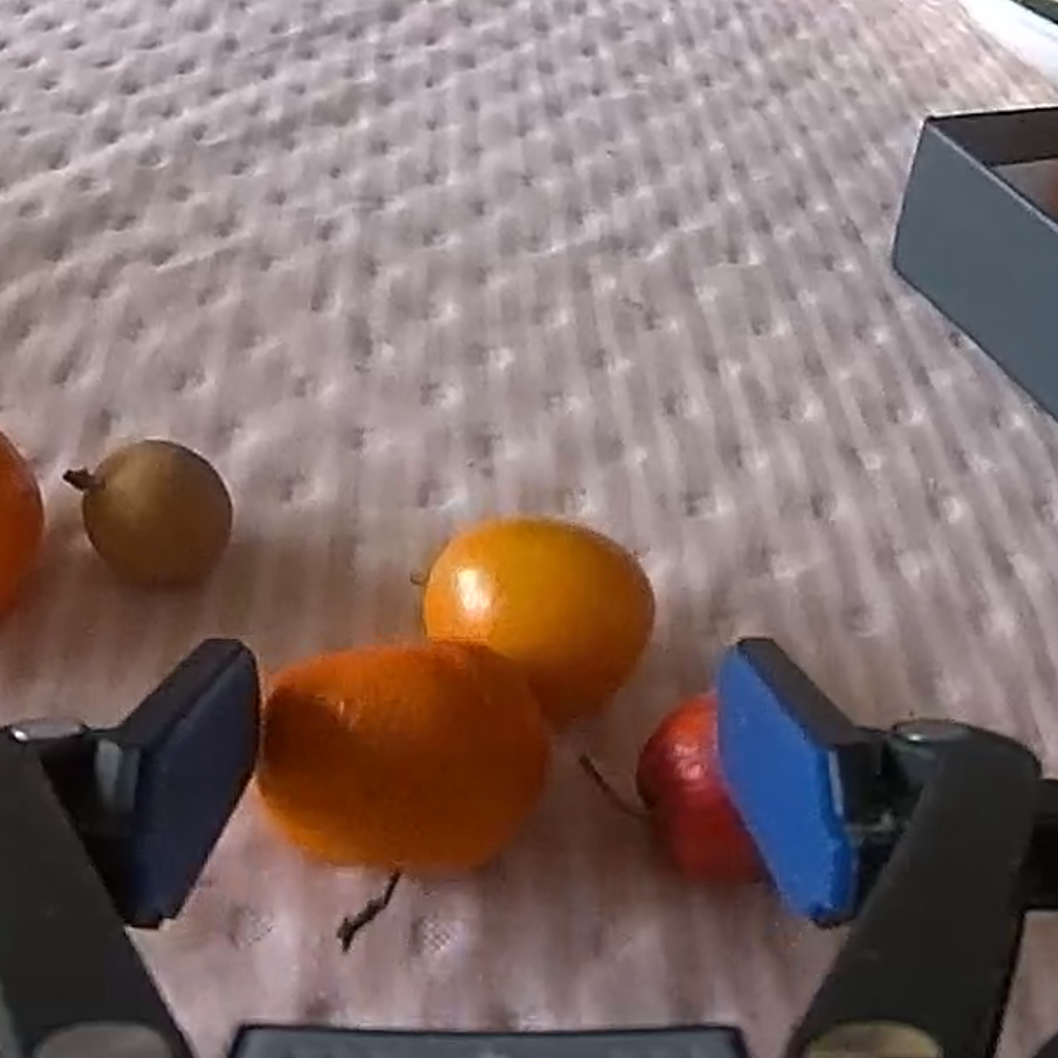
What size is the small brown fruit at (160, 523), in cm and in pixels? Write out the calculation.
True size ~ 2.5 cm
Edges: (133, 444), (182, 586)
Size in pixels = sqrt((182 - 133)**2 + (586 - 444)**2) = 150 px
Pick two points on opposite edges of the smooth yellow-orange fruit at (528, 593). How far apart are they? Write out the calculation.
True size ~ 3.4 cm
Edges: (453, 540), (634, 667)
Size in pixels = sqrt((634 - 453)**2 + (667 - 540)**2) = 221 px
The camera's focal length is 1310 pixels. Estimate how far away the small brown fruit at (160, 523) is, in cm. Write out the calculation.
Distance from the camera = focal length * true size / size in pixels = 1310 * 2.5 / 150 = 21.8 cm
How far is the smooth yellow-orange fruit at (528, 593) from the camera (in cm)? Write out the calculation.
Distance from the camera = focal length * true size / size in pixels = 1310 * 3.4 / 221 = 20.2 cm
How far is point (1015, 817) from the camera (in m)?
0.089
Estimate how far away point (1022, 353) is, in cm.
28.1
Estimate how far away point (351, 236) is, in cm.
31.1
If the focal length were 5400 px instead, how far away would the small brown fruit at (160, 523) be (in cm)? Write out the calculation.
Distance from the camera = focal length * true size / size in pixels = 5400 * 2.5 / 150 = 90.0 cm
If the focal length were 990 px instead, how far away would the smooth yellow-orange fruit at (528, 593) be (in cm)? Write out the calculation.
Distance from the camera = focal length * true size / size in pixels = 990 * 3.4 / 221 = 15.2 cm
